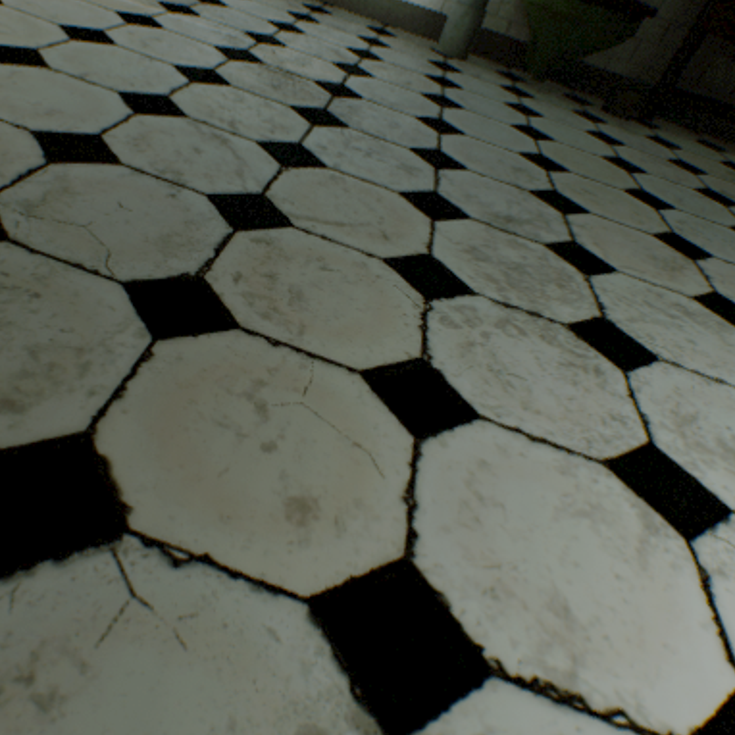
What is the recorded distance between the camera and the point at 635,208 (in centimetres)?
227

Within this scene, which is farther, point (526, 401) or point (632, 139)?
point (632, 139)

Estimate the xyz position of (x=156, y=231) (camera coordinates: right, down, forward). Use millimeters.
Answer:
(-402, -258, 1104)

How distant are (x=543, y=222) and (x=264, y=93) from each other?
3.25 feet

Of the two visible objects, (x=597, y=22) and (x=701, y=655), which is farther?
(x=597, y=22)

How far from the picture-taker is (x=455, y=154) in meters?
2.10

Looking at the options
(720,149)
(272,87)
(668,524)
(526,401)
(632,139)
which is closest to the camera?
(668,524)

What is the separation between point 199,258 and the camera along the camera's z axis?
3.56 feet

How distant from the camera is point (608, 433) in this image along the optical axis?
1121 mm

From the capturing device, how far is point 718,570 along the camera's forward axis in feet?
3.14

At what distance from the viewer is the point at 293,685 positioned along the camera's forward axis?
0.60m

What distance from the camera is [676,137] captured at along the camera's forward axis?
3737 mm

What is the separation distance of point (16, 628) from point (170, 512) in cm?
19

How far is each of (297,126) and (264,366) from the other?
116 centimetres

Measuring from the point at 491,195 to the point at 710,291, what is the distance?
649mm

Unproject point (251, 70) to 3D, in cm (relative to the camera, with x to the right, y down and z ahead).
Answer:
(-43, -109, 213)

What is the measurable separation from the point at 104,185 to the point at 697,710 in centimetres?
122

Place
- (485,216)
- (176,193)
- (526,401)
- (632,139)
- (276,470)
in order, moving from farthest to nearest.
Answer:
(632,139) > (485,216) > (176,193) > (526,401) > (276,470)

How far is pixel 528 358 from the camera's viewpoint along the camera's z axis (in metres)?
1.22

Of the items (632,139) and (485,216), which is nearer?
(485,216)

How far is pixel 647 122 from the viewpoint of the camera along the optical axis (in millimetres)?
3872

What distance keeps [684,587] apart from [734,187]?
2.78 meters

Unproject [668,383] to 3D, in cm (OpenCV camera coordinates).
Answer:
(59, 2, 134)
